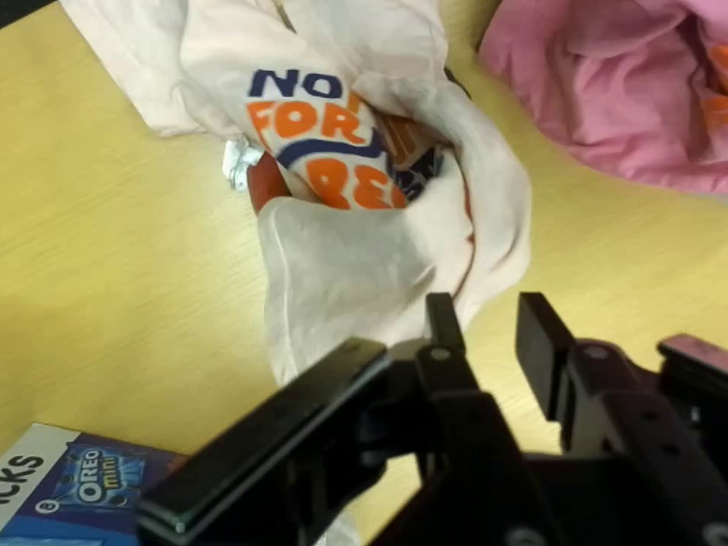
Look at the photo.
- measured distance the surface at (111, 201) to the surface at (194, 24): 0.156 metres
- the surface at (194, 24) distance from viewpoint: 0.391 metres
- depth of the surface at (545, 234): 0.485 metres
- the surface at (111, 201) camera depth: 0.456 metres
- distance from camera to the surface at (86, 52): 0.431 metres
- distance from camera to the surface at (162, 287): 0.474 metres
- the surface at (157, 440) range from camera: 0.503 metres
